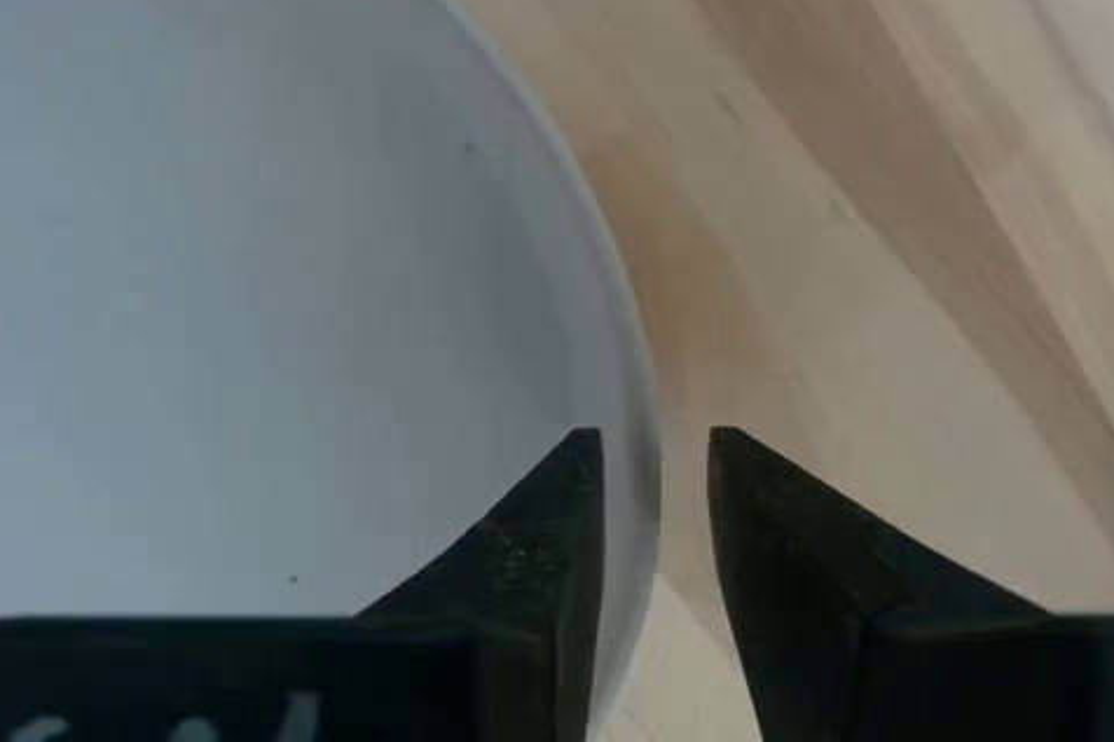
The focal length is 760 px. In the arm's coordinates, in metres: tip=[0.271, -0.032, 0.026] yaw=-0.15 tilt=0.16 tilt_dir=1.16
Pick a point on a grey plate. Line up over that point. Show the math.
Grey plate: pixel (239, 305)
Where the gripper would land: (643, 386)
Error right in the image ≈ -0.072 m
Error up in the image ≈ 0.015 m
Image right, in the arm's axes = (cos(yaw), sin(yaw)) = (cos(-0.15), sin(-0.15)) = (0.989, -0.149)
Image up, in the arm's axes = (-sin(yaw), cos(yaw)) = (0.149, 0.989)
Move = error right × image right + error up × image up = -0.072 × (0.989, -0.149) + 0.015 × (0.149, 0.989) = (-0.069, 0.026) m
Target = tip + move = (0.271, -0.032) + (-0.069, 0.026) = (0.202, -0.006) m
Length of the move = √((-0.069)² + 0.026²) = 0.074 m
Lined up already (within 0.02 m)? 0.074 ≥ 0.02, so no
